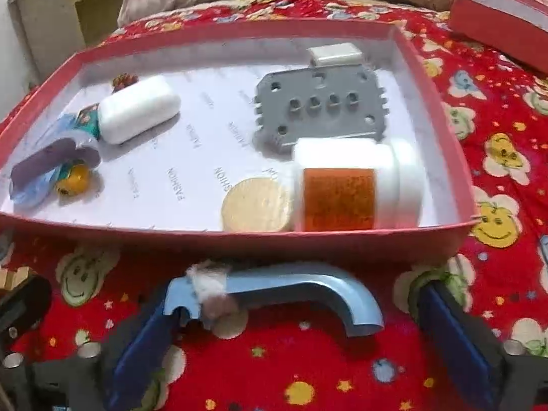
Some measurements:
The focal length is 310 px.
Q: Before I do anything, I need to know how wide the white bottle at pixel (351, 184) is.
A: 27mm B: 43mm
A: B
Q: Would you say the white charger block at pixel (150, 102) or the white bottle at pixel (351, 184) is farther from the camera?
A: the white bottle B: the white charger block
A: B
